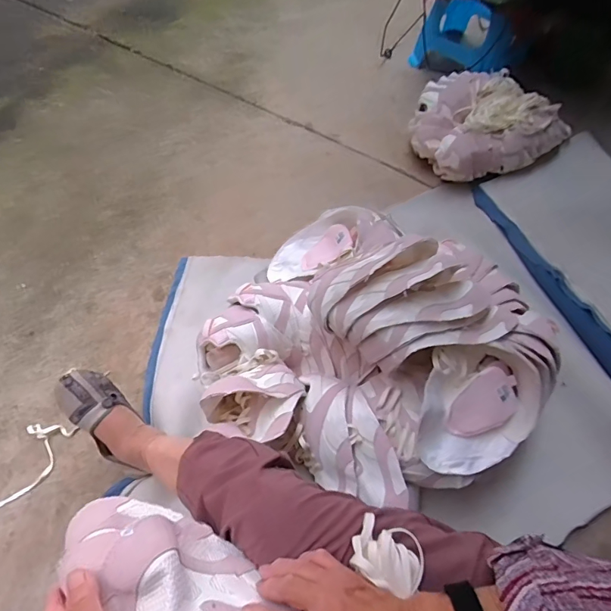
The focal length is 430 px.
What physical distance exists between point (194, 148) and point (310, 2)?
928 millimetres

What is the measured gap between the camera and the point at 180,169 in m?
1.201

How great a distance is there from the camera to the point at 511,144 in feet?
3.957

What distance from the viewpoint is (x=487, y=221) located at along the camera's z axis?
1.214 meters

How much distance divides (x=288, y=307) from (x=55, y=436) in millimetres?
501

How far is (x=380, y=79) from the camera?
1447mm

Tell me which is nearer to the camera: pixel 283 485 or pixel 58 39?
pixel 283 485

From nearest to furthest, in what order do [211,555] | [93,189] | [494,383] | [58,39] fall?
[211,555]
[494,383]
[93,189]
[58,39]

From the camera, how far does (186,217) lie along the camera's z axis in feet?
3.658

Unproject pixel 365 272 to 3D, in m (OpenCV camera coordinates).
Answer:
(0.089, -0.049, 0.639)

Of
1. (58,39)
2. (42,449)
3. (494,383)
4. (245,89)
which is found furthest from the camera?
(58,39)

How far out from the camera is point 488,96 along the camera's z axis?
1.242 meters

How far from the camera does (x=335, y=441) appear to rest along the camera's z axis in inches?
26.76

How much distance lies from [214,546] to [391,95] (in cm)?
135.0

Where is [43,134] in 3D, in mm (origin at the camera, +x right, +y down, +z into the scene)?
(-766, -501, 1258)

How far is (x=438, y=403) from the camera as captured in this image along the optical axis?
2.204ft

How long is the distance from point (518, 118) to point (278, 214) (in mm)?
707

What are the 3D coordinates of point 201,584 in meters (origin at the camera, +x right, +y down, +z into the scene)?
(-0.094, 0.252, 0.390)

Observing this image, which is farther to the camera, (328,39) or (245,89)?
(328,39)

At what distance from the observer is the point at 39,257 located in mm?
1009

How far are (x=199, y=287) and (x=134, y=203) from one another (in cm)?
33.7

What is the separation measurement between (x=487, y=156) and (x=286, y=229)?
58.8 centimetres

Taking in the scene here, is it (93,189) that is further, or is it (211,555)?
(93,189)
